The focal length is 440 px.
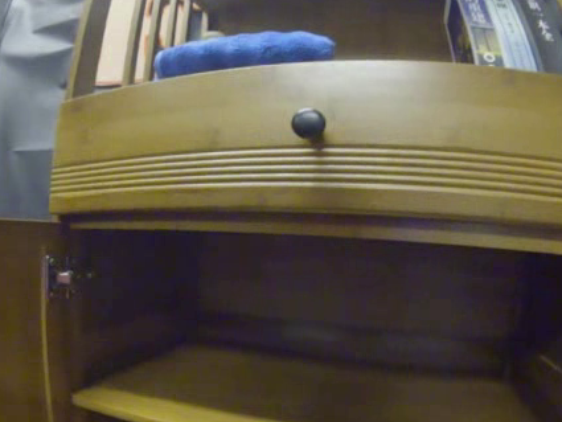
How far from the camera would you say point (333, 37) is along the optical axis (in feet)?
2.534

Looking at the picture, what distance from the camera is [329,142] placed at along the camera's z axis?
322 millimetres

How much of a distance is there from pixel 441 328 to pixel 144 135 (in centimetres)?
51.5

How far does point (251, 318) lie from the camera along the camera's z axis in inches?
26.45

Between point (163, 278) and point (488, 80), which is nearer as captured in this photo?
point (488, 80)

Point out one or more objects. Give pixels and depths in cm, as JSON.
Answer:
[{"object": "shoe cabinet", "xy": [343, 171], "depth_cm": 31.4}]

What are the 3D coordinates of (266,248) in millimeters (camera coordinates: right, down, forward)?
(-23, 68, 688)

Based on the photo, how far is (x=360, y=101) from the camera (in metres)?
0.324

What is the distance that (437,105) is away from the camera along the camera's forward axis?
0.308 metres

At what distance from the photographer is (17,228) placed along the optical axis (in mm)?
324

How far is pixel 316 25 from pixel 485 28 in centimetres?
41.5

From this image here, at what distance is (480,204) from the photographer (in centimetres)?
28.2

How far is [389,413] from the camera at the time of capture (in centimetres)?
39.9

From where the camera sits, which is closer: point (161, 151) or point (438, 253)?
point (161, 151)

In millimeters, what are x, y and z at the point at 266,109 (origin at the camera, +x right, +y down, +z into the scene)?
(-10, -96, 343)

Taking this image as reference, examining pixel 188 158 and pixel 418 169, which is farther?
pixel 188 158

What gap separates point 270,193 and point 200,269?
0.427 metres

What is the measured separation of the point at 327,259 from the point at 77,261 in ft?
1.276
